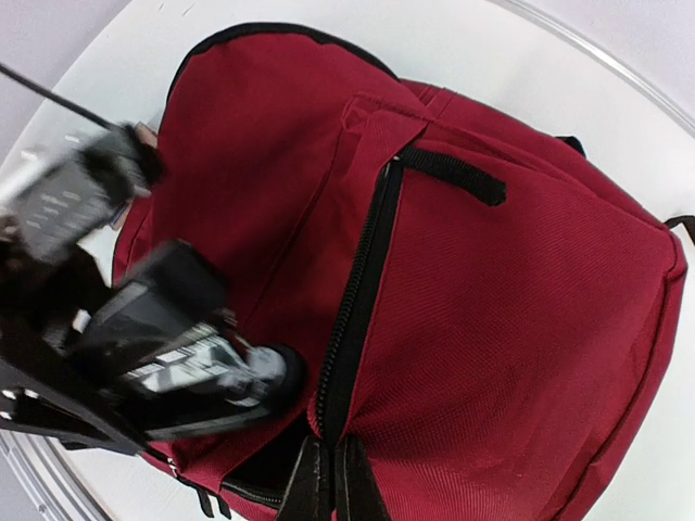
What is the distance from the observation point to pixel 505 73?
1.016ft

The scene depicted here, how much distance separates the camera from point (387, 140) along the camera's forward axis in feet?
0.630

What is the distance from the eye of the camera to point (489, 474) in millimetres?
133

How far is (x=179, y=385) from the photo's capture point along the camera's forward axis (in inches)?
5.04

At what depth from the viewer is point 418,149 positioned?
0.183m

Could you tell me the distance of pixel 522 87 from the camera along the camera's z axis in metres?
0.304

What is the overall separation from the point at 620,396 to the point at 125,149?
0.861 feet

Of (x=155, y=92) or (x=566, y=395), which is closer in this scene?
(x=566, y=395)

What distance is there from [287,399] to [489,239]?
0.115m

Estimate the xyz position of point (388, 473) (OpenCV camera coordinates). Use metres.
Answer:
(0.018, 0.080, 0.125)

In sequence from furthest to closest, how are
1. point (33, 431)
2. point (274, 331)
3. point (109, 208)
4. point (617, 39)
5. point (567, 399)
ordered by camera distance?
point (617, 39)
point (274, 331)
point (567, 399)
point (33, 431)
point (109, 208)

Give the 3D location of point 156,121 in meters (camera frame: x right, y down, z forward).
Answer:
(-0.201, -0.155, 0.359)

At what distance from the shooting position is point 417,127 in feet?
0.639

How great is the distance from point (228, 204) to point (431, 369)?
0.153 meters

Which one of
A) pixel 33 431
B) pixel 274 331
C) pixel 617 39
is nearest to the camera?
pixel 33 431

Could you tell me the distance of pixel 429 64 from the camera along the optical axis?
0.323 m

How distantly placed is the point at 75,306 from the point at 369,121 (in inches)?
7.09

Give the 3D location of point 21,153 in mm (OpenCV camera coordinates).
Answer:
(-476, -161, 402)

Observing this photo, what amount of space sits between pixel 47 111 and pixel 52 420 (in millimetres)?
516

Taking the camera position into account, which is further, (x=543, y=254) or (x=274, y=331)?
(x=274, y=331)

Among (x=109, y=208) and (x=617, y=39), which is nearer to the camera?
(x=109, y=208)

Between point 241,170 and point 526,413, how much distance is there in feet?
0.679

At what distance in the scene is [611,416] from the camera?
16.6 centimetres
